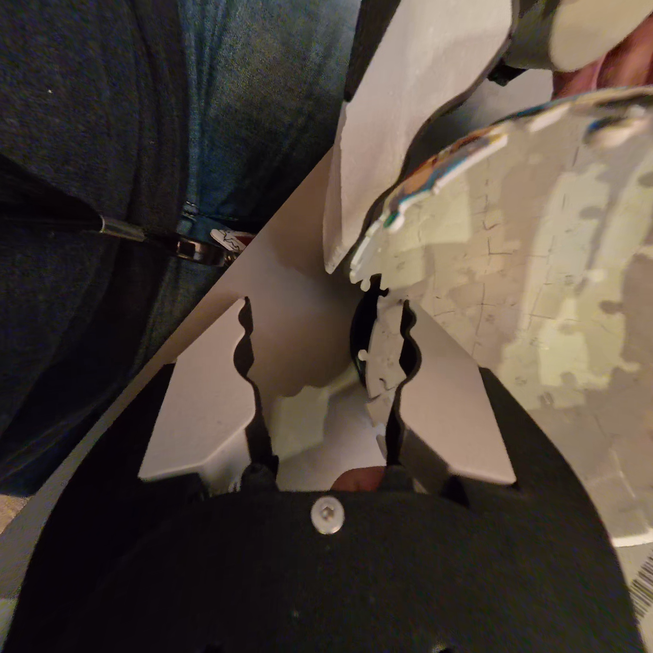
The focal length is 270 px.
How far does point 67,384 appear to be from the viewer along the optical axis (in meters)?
0.127

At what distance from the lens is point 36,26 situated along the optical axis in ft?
0.282

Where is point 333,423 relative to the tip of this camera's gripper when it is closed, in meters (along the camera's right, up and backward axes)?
(0.003, -0.072, -0.008)

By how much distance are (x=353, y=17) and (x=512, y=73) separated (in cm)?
13.0

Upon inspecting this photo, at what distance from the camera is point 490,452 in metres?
0.064

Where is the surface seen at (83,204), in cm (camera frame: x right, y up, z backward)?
(-7.5, 3.8, -8.4)

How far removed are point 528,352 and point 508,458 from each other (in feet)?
0.294

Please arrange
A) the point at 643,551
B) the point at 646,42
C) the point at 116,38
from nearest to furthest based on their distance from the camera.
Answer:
the point at 646,42 → the point at 116,38 → the point at 643,551

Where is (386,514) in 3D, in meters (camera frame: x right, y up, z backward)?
(0.011, -0.034, -0.050)

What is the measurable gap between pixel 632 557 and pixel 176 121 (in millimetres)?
357

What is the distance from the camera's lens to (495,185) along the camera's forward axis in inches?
3.78

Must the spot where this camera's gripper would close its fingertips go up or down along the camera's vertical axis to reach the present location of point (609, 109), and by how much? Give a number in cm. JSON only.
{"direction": "up", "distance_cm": 2.2}

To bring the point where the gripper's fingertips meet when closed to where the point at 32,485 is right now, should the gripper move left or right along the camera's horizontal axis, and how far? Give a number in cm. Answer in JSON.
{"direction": "left", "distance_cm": 17.5}

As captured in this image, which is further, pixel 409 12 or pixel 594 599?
pixel 409 12

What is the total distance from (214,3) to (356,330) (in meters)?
0.214

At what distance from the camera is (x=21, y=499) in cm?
18.3

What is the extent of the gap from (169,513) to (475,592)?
0.054 metres

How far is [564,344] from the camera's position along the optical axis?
12.1cm

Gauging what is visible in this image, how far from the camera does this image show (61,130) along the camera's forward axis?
3.74 inches

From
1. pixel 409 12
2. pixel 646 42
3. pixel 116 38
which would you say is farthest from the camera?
pixel 116 38

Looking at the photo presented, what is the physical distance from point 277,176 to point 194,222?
0.251 feet

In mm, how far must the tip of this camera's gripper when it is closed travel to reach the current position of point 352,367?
44

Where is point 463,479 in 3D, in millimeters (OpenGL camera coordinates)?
(30, -33, -60)

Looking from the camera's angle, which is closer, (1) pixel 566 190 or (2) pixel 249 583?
(2) pixel 249 583

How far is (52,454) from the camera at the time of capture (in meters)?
0.153

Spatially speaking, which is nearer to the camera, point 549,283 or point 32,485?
point 549,283

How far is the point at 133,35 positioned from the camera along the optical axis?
0.135 metres
